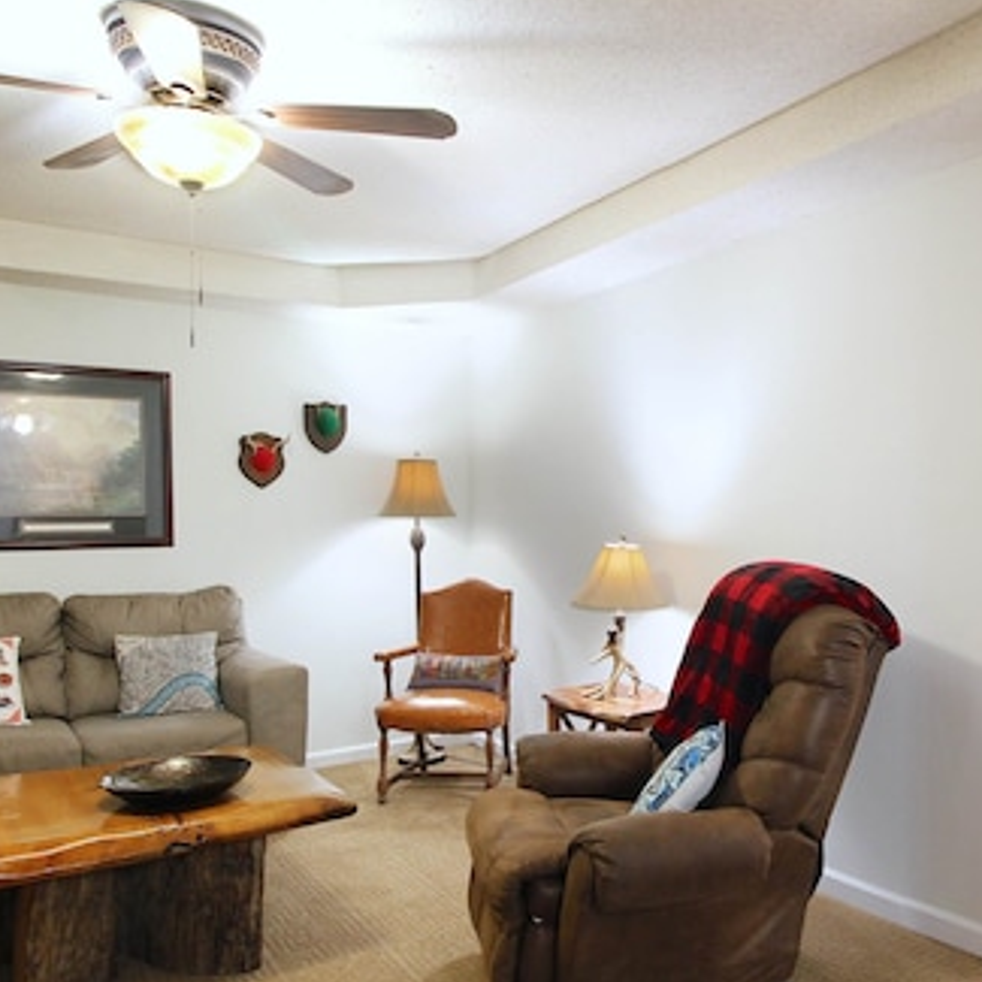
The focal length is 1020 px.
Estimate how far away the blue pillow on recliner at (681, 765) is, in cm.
265.4
